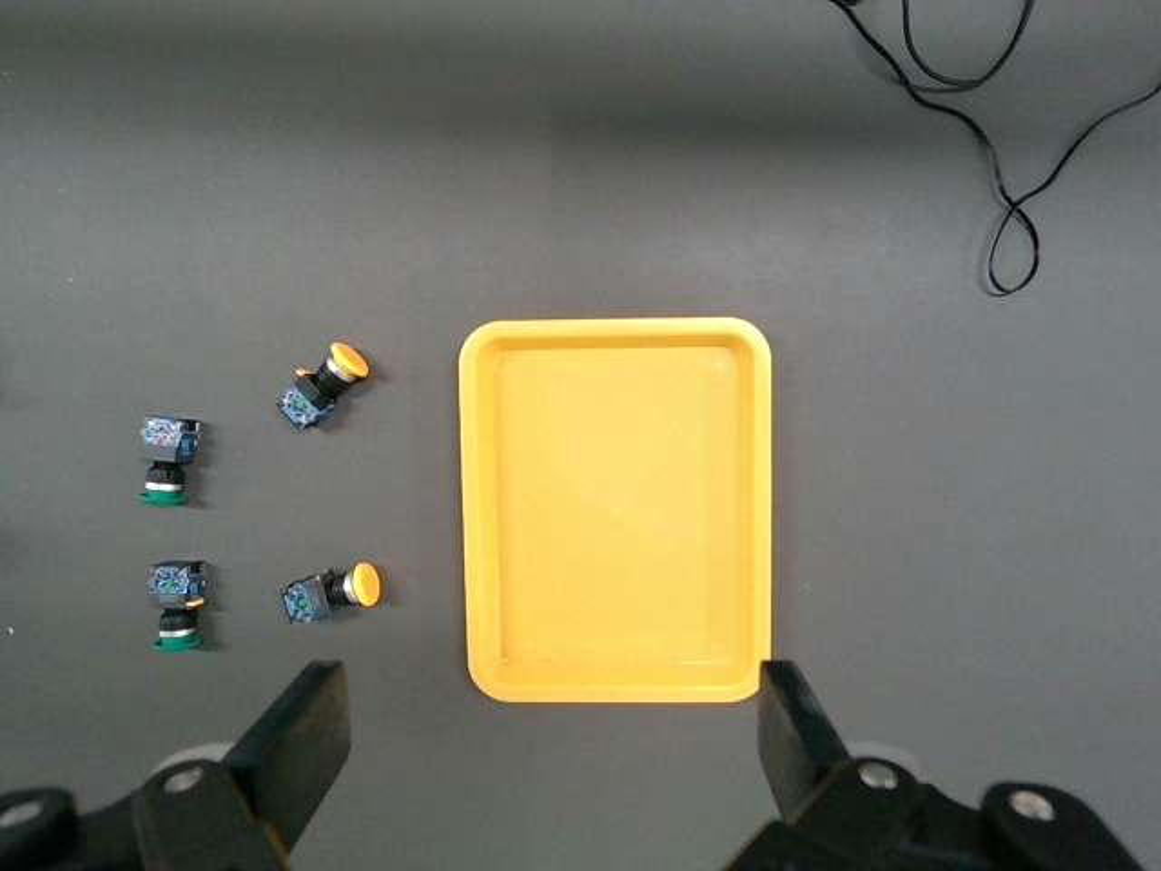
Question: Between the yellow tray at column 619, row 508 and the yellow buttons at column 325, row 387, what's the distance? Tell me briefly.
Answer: That's roughly 27.8 centimeters.

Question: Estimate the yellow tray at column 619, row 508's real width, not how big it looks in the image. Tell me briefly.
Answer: About 26.7 centimeters across.

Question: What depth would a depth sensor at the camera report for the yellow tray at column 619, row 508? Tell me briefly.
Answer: Around 62.8 centimeters.

